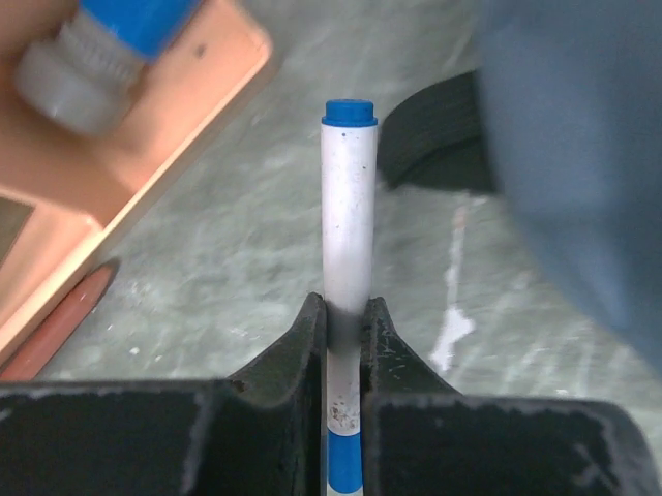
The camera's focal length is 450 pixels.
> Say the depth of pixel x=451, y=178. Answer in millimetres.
Around 189 millimetres
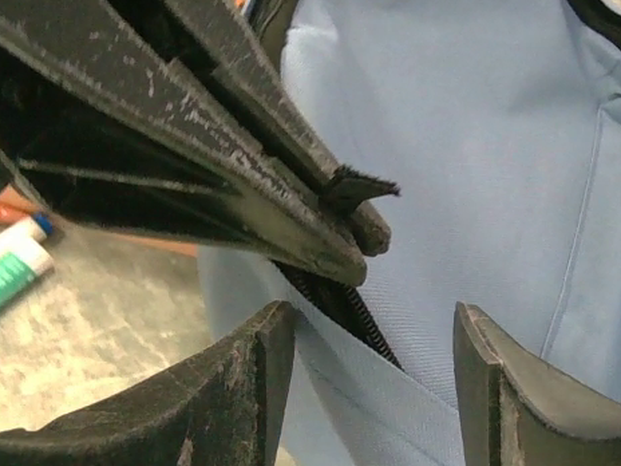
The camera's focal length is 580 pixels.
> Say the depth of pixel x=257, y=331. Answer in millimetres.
Around 122 millimetres
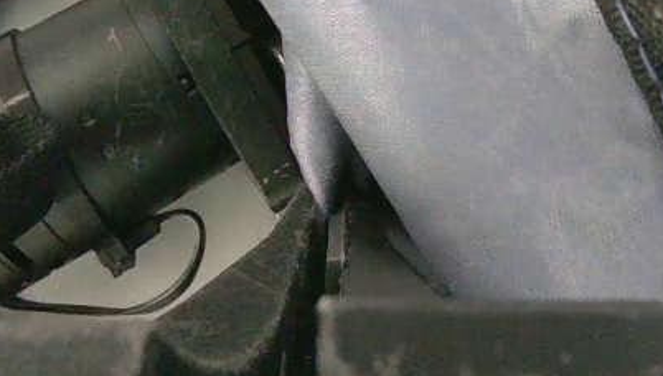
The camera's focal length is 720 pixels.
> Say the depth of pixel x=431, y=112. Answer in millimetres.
Around 108 millimetres
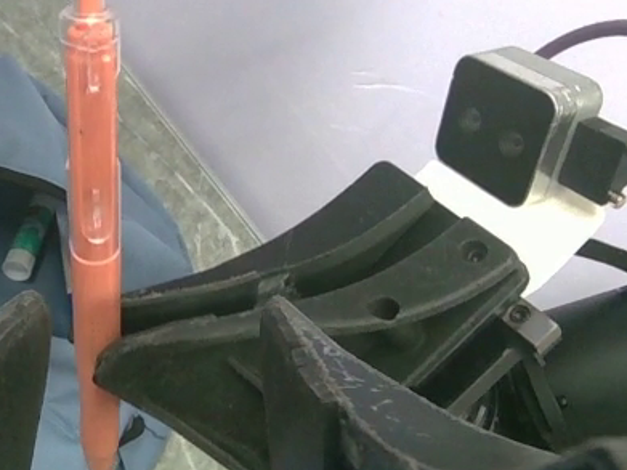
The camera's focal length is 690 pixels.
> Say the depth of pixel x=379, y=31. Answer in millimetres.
Around 709 millimetres
